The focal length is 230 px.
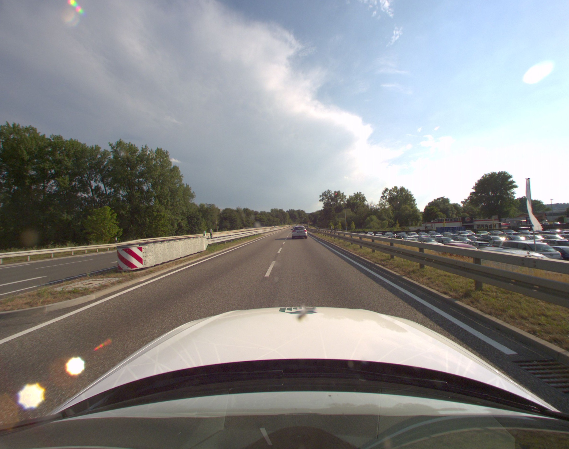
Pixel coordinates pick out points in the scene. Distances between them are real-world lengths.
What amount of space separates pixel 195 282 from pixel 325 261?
5.38m

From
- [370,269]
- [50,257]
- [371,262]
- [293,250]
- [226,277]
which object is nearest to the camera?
[226,277]

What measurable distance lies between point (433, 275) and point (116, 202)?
311 ft

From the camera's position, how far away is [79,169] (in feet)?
243

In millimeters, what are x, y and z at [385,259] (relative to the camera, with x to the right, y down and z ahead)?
(3964, 1351, 8723)

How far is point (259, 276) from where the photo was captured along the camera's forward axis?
23.6 feet

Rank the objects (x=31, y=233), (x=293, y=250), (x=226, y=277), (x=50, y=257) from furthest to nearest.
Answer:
(x=31, y=233)
(x=50, y=257)
(x=293, y=250)
(x=226, y=277)

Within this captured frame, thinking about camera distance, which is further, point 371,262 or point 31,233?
point 31,233

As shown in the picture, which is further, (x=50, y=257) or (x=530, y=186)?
(x=50, y=257)

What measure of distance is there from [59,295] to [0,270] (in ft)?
44.8

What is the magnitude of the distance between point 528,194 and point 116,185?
9694 centimetres

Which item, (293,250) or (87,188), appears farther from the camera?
(87,188)

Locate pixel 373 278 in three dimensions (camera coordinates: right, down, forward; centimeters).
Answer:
(260, 155, 645)

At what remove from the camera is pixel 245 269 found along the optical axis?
8313mm

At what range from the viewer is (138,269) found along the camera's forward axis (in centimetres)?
806

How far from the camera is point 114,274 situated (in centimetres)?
753

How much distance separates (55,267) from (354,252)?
15719mm

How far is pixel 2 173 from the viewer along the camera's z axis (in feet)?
222

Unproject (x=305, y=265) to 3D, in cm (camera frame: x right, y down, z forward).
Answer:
(85, 158, 886)

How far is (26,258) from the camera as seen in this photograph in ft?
66.5

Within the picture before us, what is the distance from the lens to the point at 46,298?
15.7ft

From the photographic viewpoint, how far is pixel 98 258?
17213mm

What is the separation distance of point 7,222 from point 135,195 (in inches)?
1259
